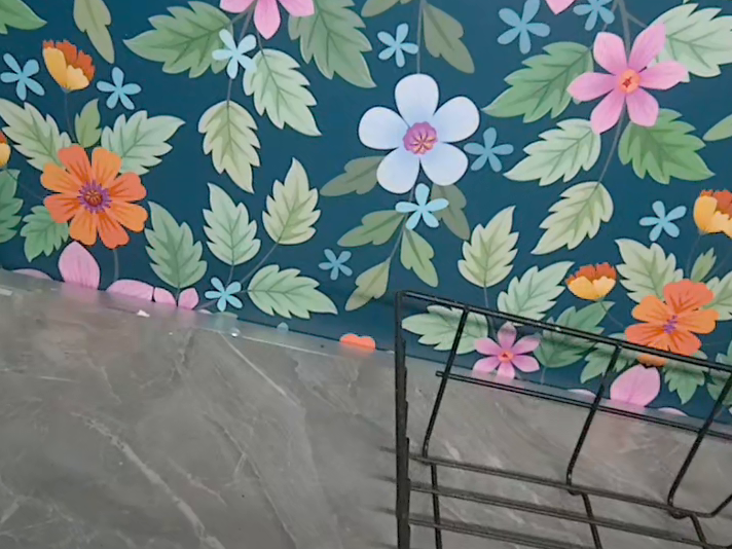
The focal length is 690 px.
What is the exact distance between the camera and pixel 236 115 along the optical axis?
0.514 m

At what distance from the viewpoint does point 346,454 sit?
1.653 ft

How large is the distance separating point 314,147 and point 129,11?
0.160 meters

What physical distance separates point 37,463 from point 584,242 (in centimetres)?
43.4

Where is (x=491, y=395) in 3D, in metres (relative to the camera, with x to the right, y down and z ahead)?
(0.102, 0.095, 0.591)

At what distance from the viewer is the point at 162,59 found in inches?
19.27

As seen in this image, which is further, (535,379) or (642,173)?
(535,379)

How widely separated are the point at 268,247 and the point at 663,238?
32.0 centimetres

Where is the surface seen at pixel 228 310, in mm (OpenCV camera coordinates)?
(-126, 30, 606)

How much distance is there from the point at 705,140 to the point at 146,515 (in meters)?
0.463

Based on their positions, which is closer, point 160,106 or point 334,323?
point 160,106

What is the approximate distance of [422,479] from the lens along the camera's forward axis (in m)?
0.502

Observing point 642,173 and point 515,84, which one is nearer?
point 515,84

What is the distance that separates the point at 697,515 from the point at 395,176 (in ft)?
1.083

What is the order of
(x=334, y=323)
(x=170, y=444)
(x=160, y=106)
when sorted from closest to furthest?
(x=170, y=444), (x=160, y=106), (x=334, y=323)

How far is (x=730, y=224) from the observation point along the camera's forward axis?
559 mm

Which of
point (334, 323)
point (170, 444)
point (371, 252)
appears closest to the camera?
point (170, 444)

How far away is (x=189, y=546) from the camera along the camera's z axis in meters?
0.420

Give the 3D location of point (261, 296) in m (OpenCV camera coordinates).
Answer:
(-0.095, 0.018, 0.599)

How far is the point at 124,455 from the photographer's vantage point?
457mm

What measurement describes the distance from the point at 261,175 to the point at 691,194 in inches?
13.14

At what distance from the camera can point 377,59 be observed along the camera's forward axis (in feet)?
1.606

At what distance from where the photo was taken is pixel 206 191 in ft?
1.797
